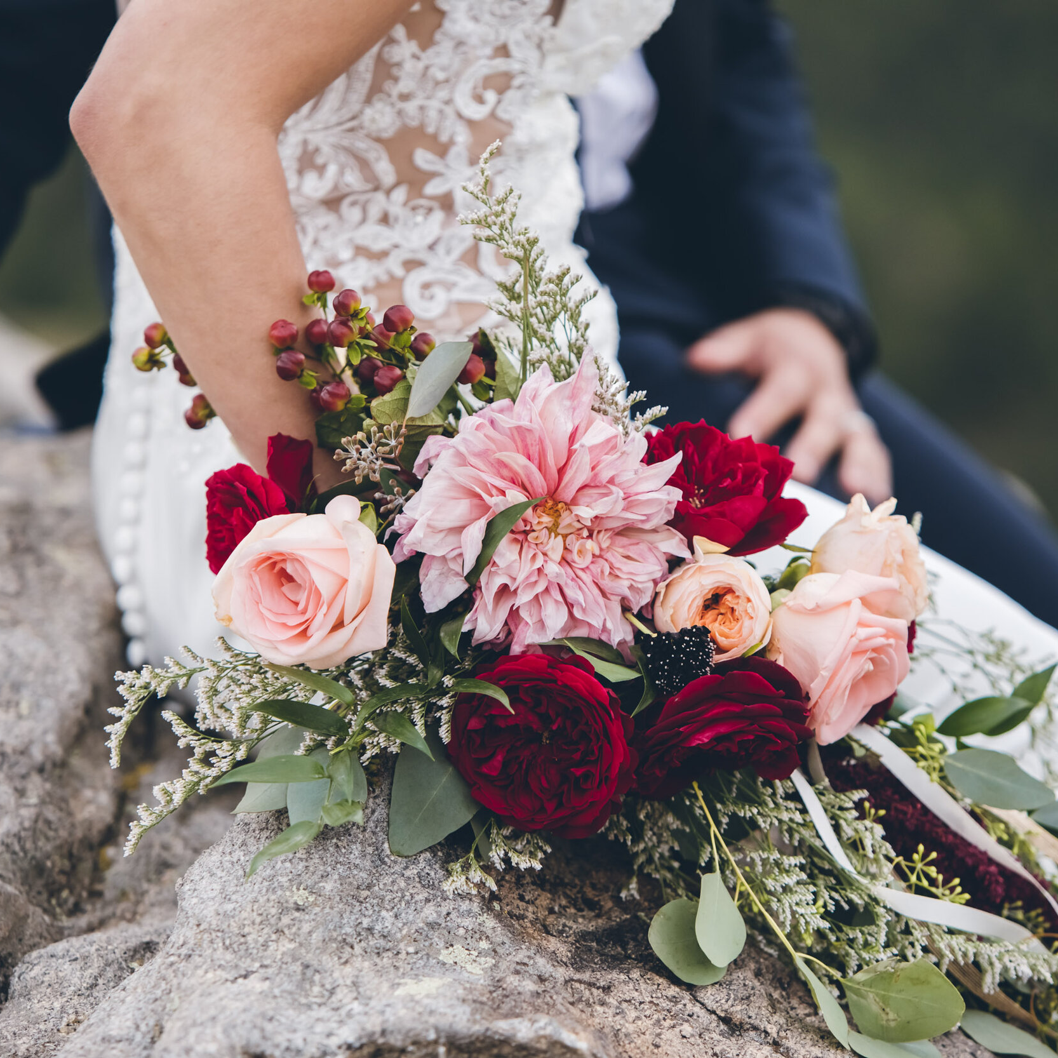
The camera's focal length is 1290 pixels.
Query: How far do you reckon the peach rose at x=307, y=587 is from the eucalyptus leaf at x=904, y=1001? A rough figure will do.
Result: About 32 centimeters.
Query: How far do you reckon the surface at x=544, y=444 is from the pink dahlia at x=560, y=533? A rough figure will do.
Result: About 4 centimeters.
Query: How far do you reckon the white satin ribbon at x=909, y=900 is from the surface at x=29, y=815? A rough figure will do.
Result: About 48 centimeters.
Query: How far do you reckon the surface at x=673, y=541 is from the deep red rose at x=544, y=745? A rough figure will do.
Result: About 11 centimeters.
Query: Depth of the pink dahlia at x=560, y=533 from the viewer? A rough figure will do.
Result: About 56 centimeters.
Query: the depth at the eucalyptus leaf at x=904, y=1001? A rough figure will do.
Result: About 57 centimeters.
